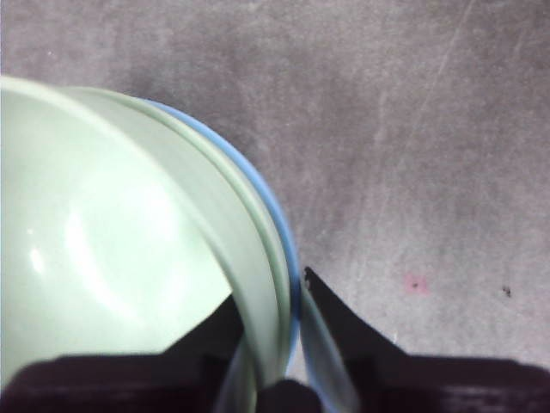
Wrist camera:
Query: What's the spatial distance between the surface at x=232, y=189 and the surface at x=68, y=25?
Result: 6.9 inches.
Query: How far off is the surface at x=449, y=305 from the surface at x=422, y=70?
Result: 4.2 inches.
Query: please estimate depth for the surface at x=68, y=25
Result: 8.4 inches.
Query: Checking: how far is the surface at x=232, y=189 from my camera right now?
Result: 4.3 inches.
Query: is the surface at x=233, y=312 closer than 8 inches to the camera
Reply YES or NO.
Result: YES.
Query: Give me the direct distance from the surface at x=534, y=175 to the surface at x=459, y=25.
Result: 2.9 inches.
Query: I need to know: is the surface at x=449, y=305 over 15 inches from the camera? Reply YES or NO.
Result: NO.
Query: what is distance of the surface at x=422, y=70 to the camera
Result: 6.9 inches.
